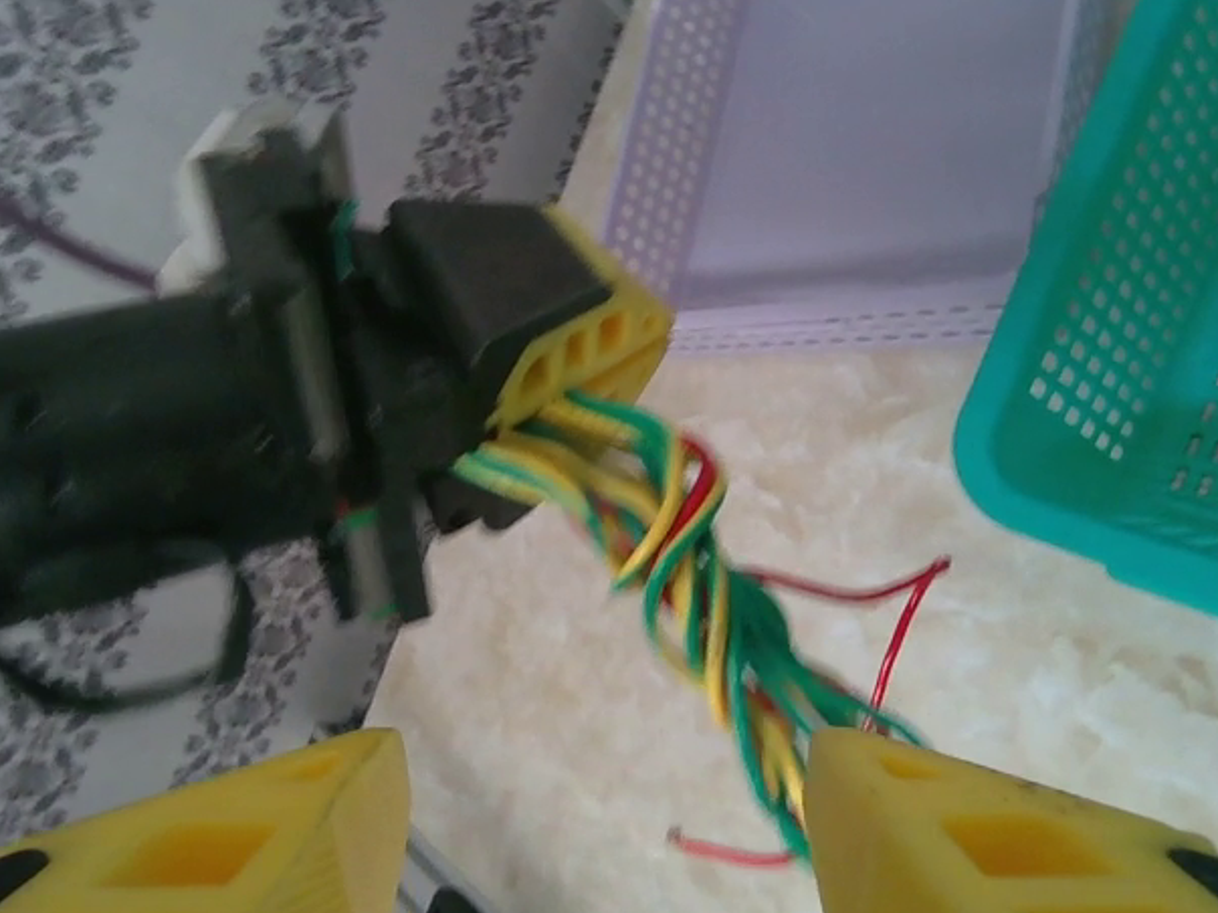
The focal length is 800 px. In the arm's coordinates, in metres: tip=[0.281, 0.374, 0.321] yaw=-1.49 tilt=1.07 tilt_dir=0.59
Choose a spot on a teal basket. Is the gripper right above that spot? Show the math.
Teal basket: at (1101, 429)
Going straight down, the gripper lands at: (1128, 798)
Offset right in the image ≈ 0.030 m (as if seen from straight overhead; perspective puts the point's pixel left of the landing spot)
Offset up in the image ≈ 0.134 m
Image right, in the arm's axes = (cos(yaw), sin(yaw)) = (cos(-1.49), sin(-1.49)) = (0.081, -0.997)
Image up, in the arm's axes = (-sin(yaw), cos(yaw)) = (0.997, 0.081)
Move = offset right × image right + offset up × image up = 0.030 × (0.081, -0.997) + 0.134 × (0.997, 0.081) = (0.136, -0.019) m
Target = tip + move = (0.281, 0.374) + (0.136, -0.019) = (0.417, 0.355) m
Length of the move = √(0.136² + (-0.019)²) = 0.137 m
Lined up (within 0.02 m)? 0.137 ≥ 0.02, so no
